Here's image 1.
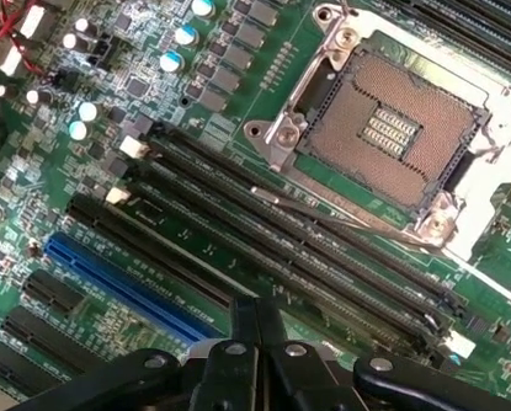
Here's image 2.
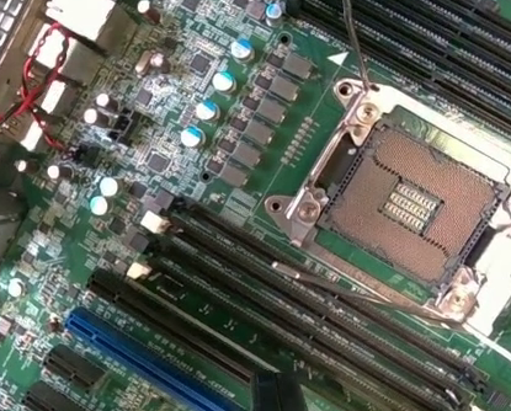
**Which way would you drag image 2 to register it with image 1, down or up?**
Up.

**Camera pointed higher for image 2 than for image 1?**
Yes.

